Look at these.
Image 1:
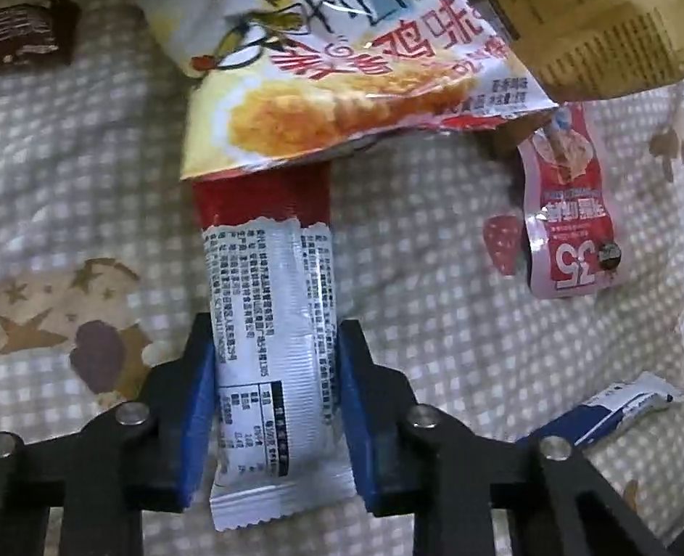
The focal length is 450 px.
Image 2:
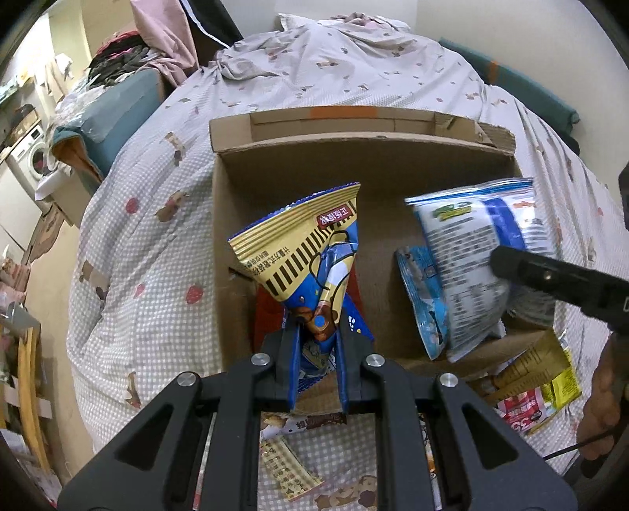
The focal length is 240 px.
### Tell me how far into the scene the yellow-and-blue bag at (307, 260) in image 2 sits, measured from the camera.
The depth is 4.1 in.

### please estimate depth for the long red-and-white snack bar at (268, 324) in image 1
About 4.3 in.

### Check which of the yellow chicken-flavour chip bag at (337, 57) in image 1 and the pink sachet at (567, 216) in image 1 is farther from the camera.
The pink sachet is the farther one.

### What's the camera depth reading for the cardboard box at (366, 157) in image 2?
The camera is 7.5 in from the cardboard box at (366, 157) in image 2.

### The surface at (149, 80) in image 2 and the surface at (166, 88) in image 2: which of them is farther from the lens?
The surface at (166, 88) in image 2 is further away.

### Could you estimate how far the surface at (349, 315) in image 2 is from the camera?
It's about 5.2 in away.

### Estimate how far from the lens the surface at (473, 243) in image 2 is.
It's 4.9 in away.

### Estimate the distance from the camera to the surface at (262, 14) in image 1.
I'd say 3.7 in.

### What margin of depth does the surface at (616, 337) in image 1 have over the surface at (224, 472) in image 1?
2.5 in, approximately.

